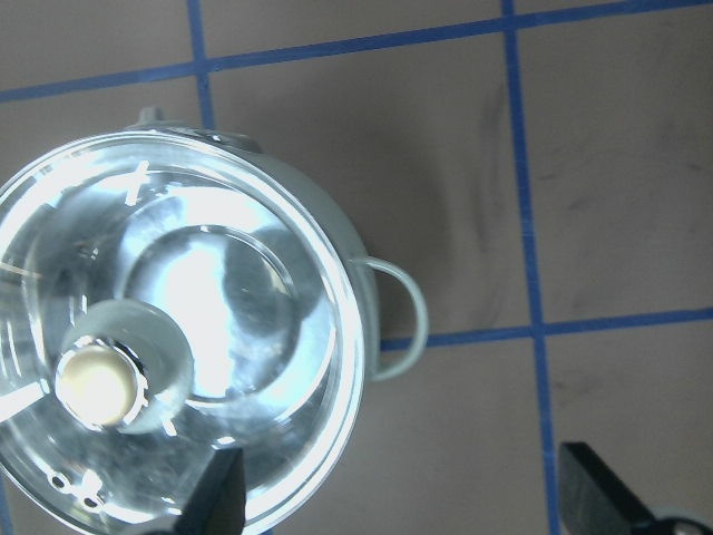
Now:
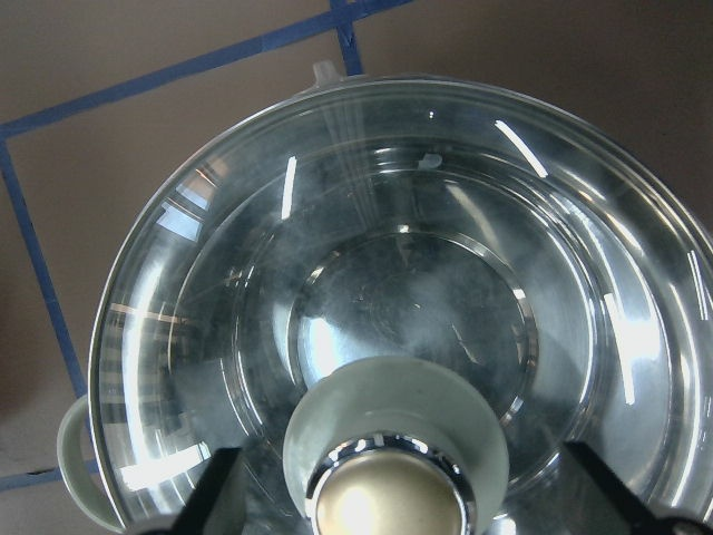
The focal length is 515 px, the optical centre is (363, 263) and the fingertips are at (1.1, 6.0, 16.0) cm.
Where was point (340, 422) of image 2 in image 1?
[104, 329]
